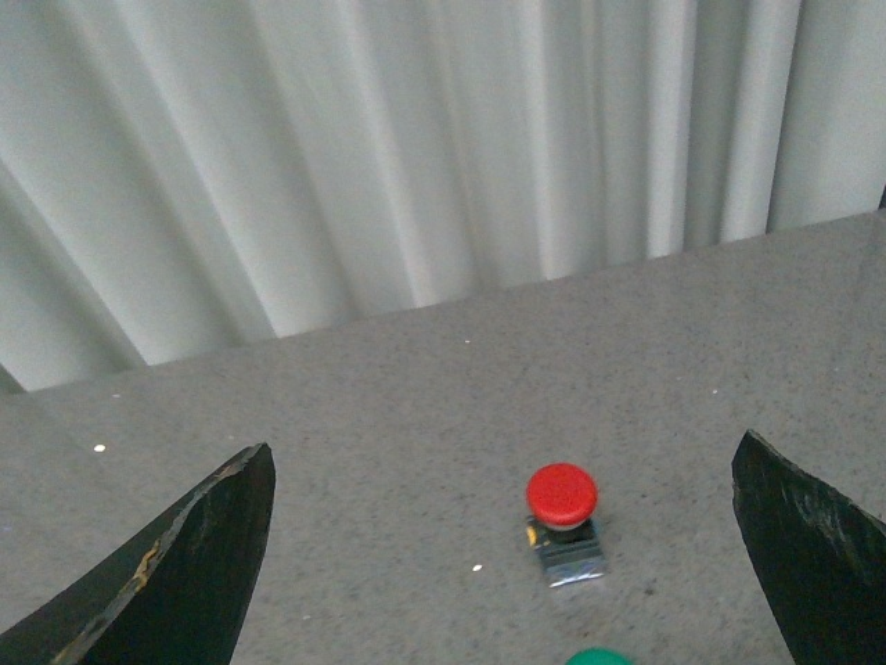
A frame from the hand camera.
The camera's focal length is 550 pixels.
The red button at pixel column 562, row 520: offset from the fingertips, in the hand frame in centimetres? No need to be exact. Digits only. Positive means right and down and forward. +5, +15, +12
